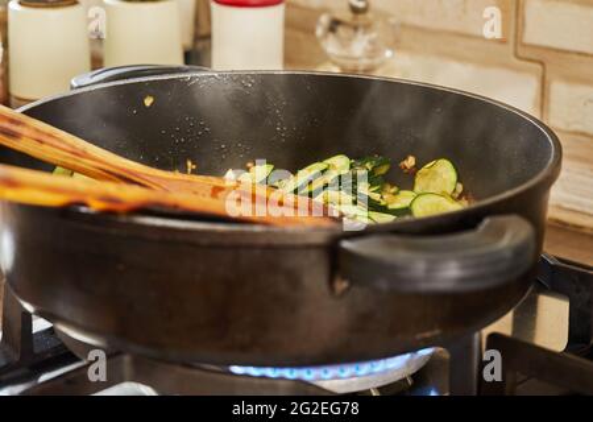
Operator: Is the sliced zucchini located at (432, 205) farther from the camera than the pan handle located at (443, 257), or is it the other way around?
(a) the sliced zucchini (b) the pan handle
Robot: a
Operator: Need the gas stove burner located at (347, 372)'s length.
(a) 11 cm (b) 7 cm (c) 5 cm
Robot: a
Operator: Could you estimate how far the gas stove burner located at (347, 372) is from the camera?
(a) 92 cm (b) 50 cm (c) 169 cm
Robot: a
